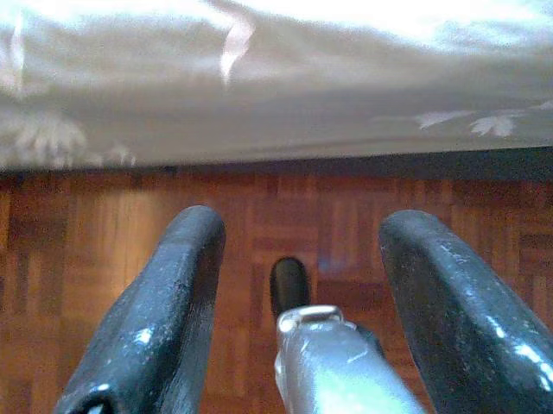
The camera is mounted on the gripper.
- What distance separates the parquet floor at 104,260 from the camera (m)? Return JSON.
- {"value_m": 0.689}
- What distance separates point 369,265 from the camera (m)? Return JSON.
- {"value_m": 0.668}
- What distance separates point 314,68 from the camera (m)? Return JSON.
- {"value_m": 0.283}
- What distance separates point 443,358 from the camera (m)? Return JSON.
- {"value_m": 0.068}
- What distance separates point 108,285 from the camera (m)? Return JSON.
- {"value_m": 0.685}
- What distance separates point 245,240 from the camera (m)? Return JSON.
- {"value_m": 0.682}
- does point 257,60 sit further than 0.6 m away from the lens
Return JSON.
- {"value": false}
